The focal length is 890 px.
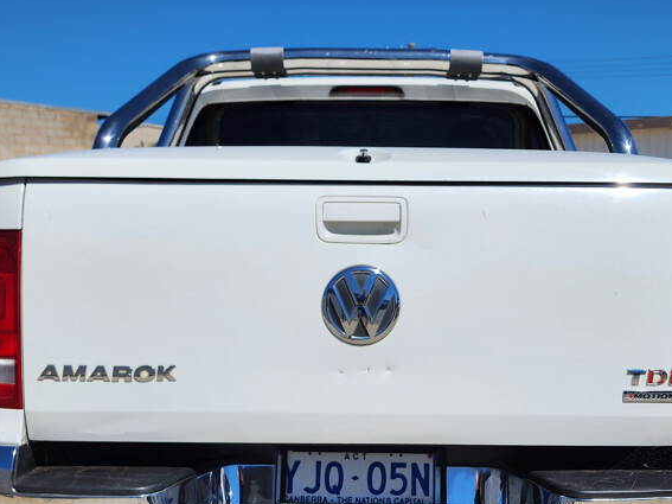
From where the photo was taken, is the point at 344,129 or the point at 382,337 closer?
the point at 382,337

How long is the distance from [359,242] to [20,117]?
2130 centimetres

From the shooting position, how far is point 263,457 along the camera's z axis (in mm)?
2357

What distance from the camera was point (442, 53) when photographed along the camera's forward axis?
11.8ft

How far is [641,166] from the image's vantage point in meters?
2.31

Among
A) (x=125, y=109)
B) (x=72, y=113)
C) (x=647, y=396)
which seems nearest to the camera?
(x=647, y=396)

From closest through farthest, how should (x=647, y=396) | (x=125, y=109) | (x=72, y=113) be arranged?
(x=647, y=396)
(x=125, y=109)
(x=72, y=113)

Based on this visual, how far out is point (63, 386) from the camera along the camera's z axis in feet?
7.53

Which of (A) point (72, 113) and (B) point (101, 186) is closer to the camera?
(B) point (101, 186)

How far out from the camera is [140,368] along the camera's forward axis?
229 centimetres

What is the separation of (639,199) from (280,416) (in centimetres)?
108

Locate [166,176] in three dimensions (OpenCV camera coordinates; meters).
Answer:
(-0.43, -0.19, 2.31)

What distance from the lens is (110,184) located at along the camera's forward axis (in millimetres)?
2309

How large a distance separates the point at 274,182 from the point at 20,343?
78cm

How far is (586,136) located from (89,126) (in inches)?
486

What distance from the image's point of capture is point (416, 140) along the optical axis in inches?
154

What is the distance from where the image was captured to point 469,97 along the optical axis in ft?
12.8

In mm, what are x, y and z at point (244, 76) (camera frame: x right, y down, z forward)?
(-383, -735, 3840)

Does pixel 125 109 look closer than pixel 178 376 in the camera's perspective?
No

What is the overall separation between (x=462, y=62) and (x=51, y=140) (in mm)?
20311

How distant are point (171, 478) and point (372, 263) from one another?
752 mm

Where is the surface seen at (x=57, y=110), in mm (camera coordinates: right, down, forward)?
(-6876, -3448, 22487)

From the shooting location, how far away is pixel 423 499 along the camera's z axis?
2.32 meters
